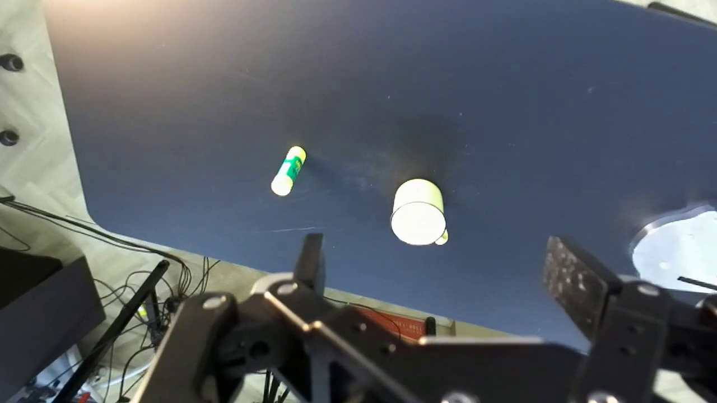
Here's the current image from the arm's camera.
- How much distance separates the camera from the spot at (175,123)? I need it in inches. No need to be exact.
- roughly 30 in
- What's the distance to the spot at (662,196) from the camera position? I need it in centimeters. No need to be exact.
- roughly 71 cm
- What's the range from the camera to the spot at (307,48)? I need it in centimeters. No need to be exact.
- roughly 65 cm
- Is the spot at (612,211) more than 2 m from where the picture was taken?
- no
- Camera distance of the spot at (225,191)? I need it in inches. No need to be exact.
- roughly 33 in
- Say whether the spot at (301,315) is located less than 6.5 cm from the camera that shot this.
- no
